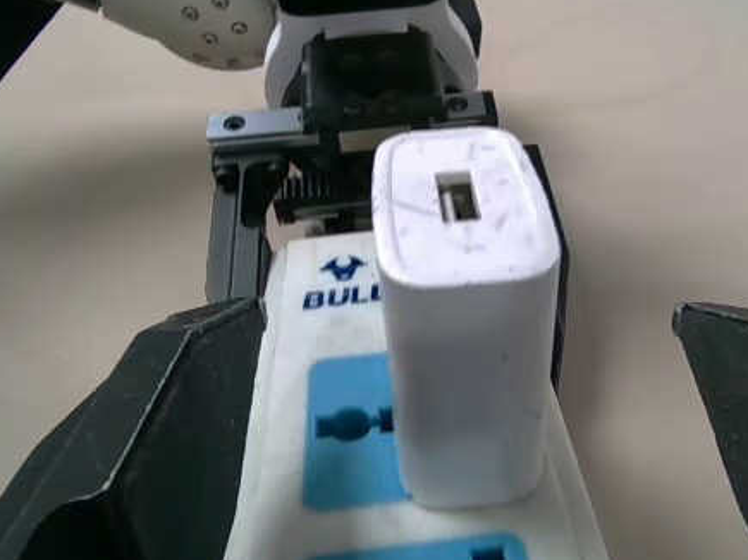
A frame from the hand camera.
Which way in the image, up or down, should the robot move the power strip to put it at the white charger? up
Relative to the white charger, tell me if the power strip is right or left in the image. left
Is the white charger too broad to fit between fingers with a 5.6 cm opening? nope
